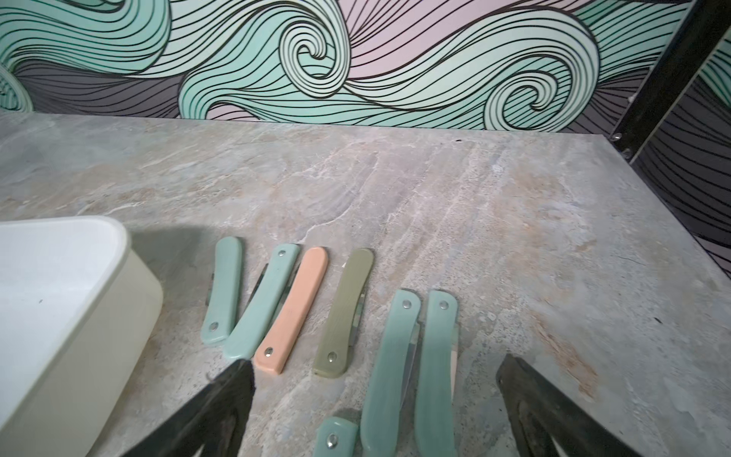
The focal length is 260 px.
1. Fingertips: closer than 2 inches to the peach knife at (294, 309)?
No.
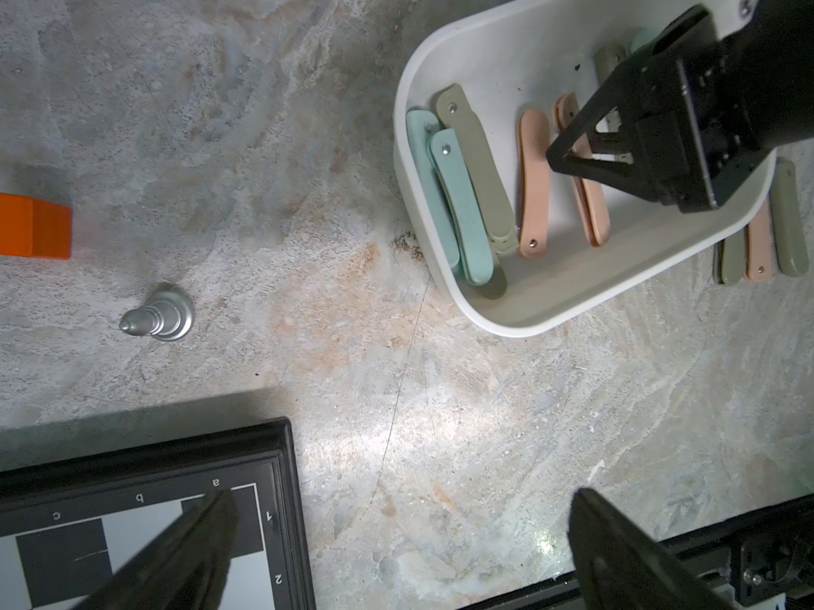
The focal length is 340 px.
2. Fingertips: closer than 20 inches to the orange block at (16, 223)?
Yes.
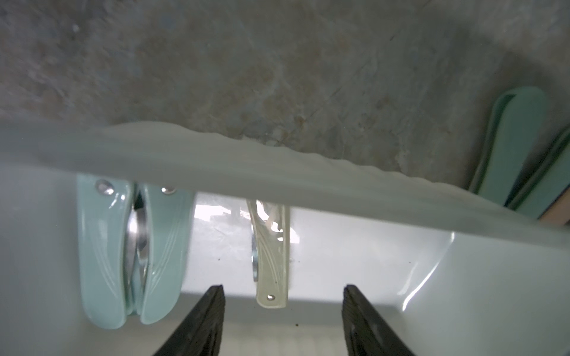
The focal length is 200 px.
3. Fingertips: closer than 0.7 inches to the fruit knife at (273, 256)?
No.
